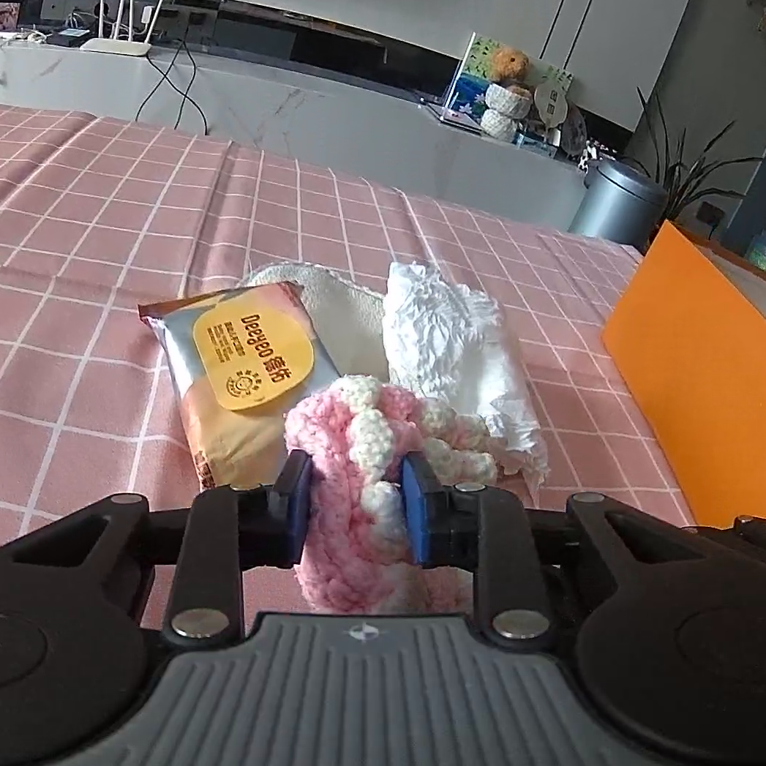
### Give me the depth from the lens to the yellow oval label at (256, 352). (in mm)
234mm

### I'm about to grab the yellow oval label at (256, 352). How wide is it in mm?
47mm

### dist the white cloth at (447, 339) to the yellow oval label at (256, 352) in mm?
88mm

